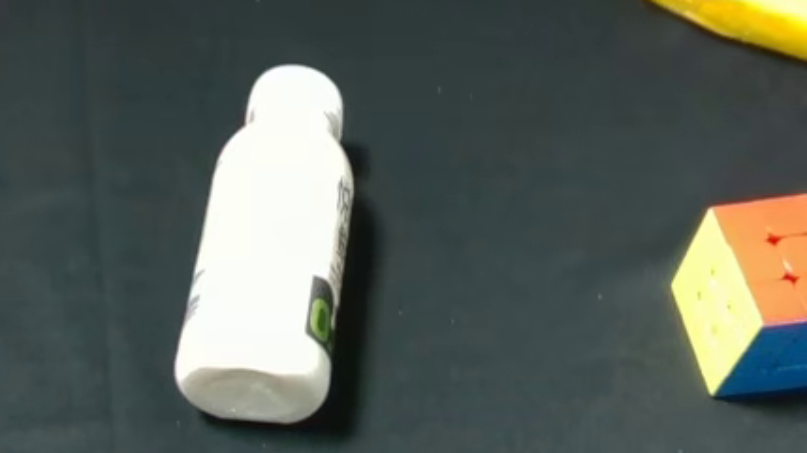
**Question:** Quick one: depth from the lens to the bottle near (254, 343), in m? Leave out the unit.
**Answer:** 0.405

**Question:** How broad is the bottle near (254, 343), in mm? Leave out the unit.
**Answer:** 55

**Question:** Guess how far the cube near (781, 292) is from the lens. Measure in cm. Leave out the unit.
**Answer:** 42.2

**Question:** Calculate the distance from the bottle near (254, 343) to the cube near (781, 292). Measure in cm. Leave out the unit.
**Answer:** 19.3

